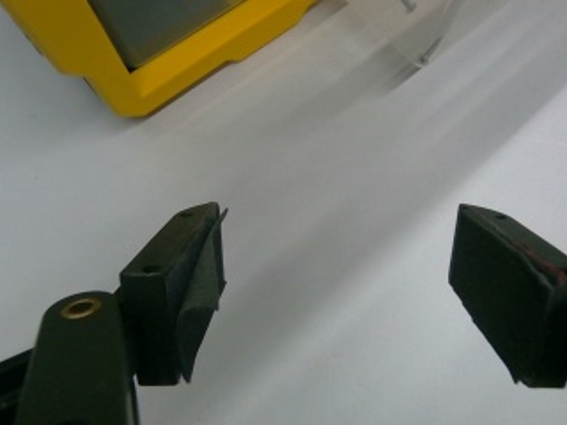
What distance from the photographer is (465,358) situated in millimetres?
188

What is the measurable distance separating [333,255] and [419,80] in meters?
0.125

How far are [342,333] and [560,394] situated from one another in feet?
0.368

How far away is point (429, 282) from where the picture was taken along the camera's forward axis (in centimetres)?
20.0

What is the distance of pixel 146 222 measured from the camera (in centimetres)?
20.8

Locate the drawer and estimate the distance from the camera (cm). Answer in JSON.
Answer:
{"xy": [422, 36], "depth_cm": 24.7}

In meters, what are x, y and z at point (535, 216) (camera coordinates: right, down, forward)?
(0.144, 0.003, 0.211)

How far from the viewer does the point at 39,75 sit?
234 mm

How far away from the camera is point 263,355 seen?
0.618ft

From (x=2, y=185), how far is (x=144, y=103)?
0.089 meters

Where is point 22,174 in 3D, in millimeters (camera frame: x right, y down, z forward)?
(-142, -21, 215)

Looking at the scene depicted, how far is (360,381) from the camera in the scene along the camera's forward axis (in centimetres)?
18.5

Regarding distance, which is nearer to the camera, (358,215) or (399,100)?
(358,215)

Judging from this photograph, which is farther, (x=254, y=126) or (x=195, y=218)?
(x=254, y=126)

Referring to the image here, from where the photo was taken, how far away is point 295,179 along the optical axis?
216mm

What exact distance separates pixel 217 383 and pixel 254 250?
6.7 centimetres

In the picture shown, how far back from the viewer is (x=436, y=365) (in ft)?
0.614

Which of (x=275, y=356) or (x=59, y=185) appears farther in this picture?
(x=59, y=185)
